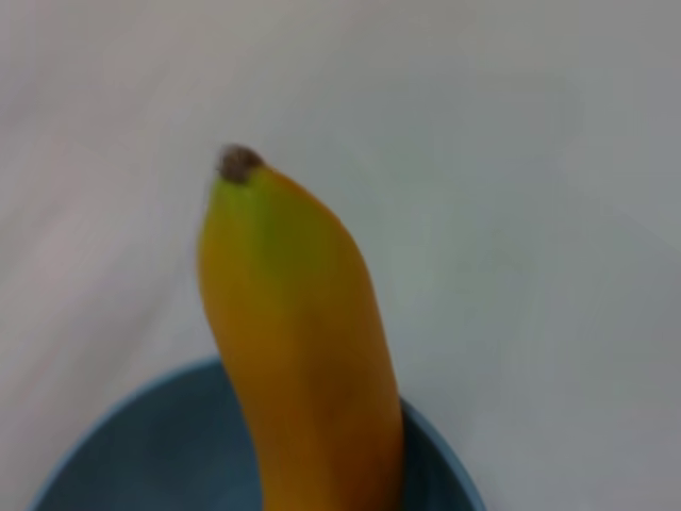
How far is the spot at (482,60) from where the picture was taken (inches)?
It's 12.9 in away.

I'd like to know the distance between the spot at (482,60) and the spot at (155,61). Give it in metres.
roughly 0.198 m

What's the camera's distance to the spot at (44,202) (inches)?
It's about 14.1 in away.

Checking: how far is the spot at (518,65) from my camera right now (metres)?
It's about 0.319 m away.

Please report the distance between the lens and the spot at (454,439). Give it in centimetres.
It's 23.6 cm away.

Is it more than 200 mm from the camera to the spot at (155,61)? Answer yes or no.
Yes.

